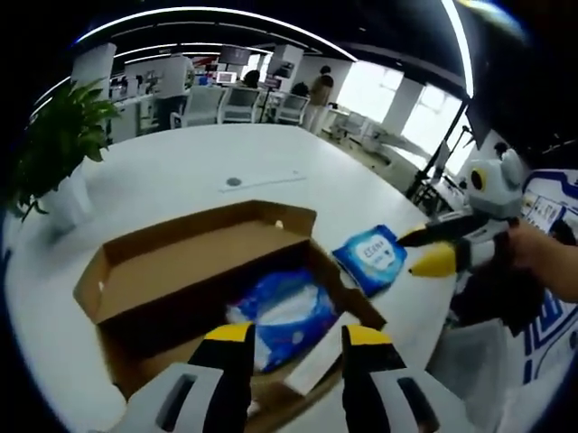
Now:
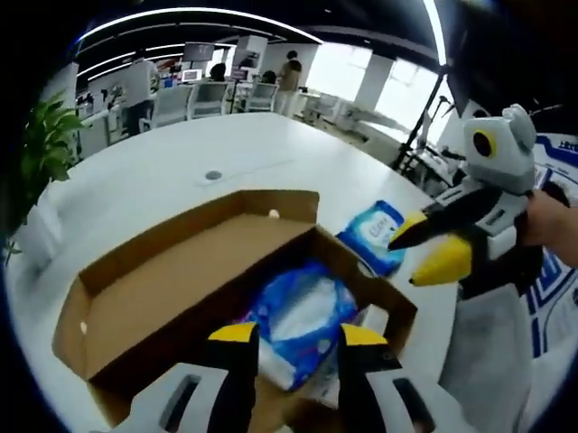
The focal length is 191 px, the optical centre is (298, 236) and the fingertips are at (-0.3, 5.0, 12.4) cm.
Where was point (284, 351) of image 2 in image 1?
[265, 336]
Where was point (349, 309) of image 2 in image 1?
[325, 312]
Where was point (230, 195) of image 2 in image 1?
[244, 203]
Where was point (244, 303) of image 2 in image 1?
[239, 291]
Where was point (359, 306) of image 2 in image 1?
[337, 311]
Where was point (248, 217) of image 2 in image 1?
[258, 224]
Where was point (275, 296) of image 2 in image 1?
[266, 290]
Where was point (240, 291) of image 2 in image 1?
[238, 281]
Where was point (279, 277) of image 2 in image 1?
[272, 276]
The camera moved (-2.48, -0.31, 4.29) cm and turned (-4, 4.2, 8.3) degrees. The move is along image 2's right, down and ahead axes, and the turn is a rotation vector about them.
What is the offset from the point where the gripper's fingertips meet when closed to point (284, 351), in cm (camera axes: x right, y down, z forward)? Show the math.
Match in image 1: (265, 336)
Lens distortion: too large to triangulate
Depth ≈ 15.5 cm
Right of the camera ≈ -1.3 cm
Down from the camera ≈ 10.8 cm
From the fingertips = (right, down, depth) − fingertips = (-1.3, 10.8, 15.5) − (-0.3, 5.0, 12.4) = (-1.0, 5.8, 3.1) cm
Would closing now pinch that exact spot? no
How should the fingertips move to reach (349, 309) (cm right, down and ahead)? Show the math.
Match in image 1: (325, 312)
Lens distortion: small
Without the rotation = (325, 312) rotated by (4, -4.2, -8.3) degrees = (320, 293)
Disparity in x = 320 − 349 = -29 px
Pixels from centre = 320 − 298 = 22 px
Depth = (focal length × move right − pixels from centre × move ahead) / disparity = (191 × (-2.48) − 22 × 4.29) / (-29) = (-473.68 − 94.38) / (-29) = -568.06 / (-29) = 19.6 cm
Right of the camera ≈ 5.6 cm
Down from the camera ≈ 8.2 cm
From the fingertips = (right, down, depth) − fingertips = (5.6, 8.2, 19.6) − (-0.3, 5.0, 12.4) = (5.9, 3.2, 7.2) cm
Would closing now pinch that exact spot? no
